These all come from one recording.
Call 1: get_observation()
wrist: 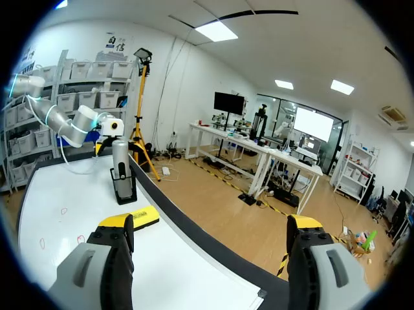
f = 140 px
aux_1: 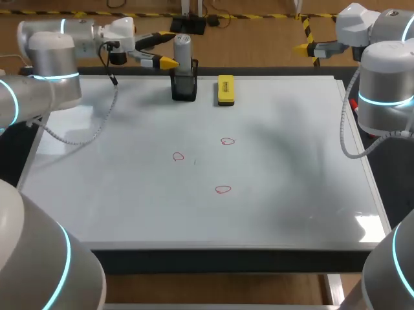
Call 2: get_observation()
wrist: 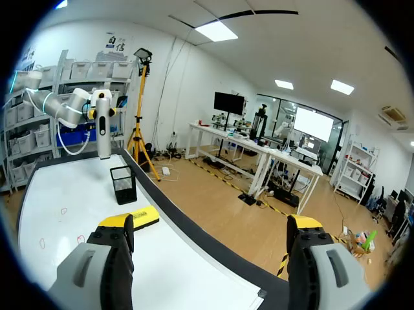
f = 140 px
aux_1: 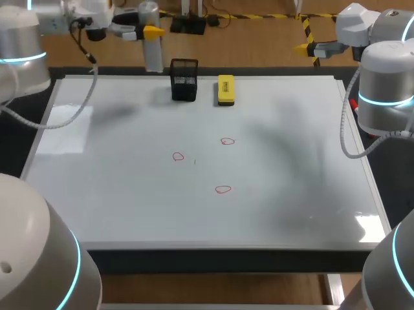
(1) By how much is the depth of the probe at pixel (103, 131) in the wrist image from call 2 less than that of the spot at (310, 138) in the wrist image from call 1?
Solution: 133 centimetres.
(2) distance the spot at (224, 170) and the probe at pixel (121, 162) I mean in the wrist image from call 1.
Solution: 240 centimetres.
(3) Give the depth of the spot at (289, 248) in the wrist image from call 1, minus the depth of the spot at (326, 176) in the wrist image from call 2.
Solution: -351 centimetres.
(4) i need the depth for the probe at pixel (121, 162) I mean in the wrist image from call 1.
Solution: 33 centimetres.
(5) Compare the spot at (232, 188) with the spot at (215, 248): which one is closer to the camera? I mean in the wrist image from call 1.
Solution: The spot at (215, 248).
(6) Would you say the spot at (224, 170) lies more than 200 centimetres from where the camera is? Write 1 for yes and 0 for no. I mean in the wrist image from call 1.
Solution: 1
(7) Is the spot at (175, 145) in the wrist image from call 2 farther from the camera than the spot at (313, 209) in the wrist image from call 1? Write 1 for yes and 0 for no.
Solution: 1
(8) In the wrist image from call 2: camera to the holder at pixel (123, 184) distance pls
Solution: 33 centimetres.
